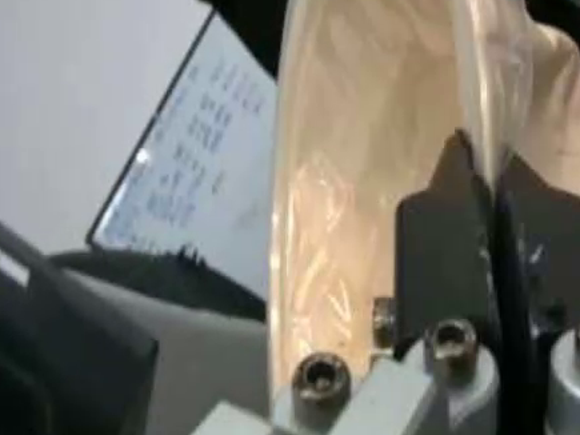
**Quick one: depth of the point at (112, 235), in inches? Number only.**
103.3

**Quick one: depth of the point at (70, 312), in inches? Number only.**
24.0

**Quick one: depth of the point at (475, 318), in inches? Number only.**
3.8

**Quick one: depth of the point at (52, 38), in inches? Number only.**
116.4

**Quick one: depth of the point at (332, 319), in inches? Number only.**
8.7

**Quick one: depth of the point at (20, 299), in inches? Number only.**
24.3

